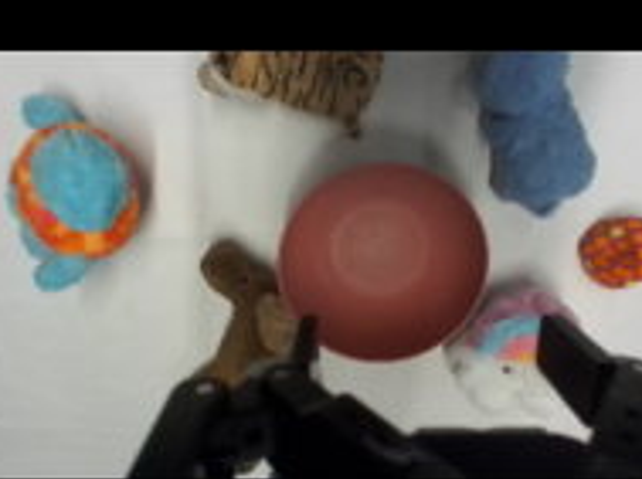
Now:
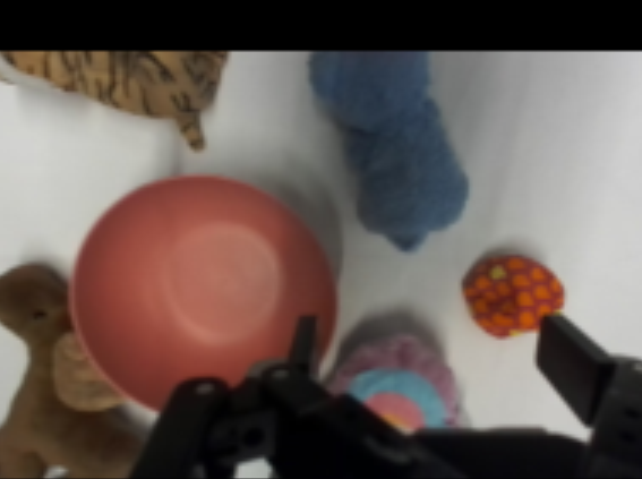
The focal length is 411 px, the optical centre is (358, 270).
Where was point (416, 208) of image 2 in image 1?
[554, 180]
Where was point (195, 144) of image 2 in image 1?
[354, 135]
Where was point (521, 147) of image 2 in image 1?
[636, 119]
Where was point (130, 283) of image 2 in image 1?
[307, 253]
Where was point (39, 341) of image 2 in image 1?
[244, 301]
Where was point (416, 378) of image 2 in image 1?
hidden
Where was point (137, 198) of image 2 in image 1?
[326, 183]
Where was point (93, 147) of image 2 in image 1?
[272, 143]
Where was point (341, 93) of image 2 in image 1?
[501, 87]
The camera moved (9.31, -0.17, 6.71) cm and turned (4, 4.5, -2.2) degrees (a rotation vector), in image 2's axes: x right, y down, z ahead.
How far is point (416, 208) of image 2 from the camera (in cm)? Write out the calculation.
Match in image 1: (554, 180)
Lens distortion: small
Without the rotation = (554, 180) rotated by (-4, -4.5, 2.2) degrees = (516, 219)
Disparity in x = 516 - 416 = 100 px
Pixels from centre = 516 - 358 = 158 px
Depth = (focal length · move right - pixels from centre · move ahead) / disparity = (411 · 9.31 - 158 · 6.71) / 100 = (3826.41 - 1060.18) / 100 = 2766.23 / 100 = 27.7 cm
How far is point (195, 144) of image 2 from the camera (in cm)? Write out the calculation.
Match in image 1: (354, 135)
Lens distortion: small
Without the rotation = (354, 135) rotated by (-4, -4.5, 2.2) degrees = (327, 165)
Disparity in x = 327 - 195 = 132 px
Pixels from centre = 327 - 358 = -31 px
Depth = (focal length · move right - pixels from centre · move ahead) / disparity = (411 · 9.31 - (-31) · 6.71) / 132 = (3826.41 - (-208.01)) / 132 = 4034.42 / 132 = 30.6 cm
